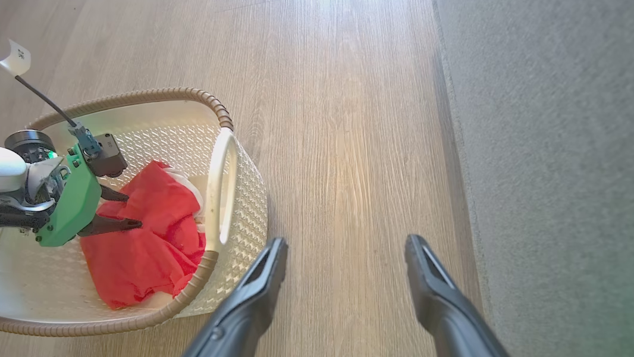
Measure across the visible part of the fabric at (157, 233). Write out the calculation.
True span ~ 16.1 cm
Opposite edges: (96, 287), (197, 199)
Apparent span = sqrt((197 - 96)**2 + (287 - 199)**2) = 134 px
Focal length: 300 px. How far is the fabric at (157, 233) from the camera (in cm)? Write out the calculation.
Distance = focal length * true span / apparent span = 300 * 16.1 / 134 = 36.0 cm
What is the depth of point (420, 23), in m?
0.494
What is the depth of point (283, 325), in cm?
36.1
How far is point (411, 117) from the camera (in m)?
0.434
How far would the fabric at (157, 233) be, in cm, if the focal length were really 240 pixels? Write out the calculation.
Distance = focal length * true span / apparent span = 240 * 16.1 / 134 = 28.8 cm
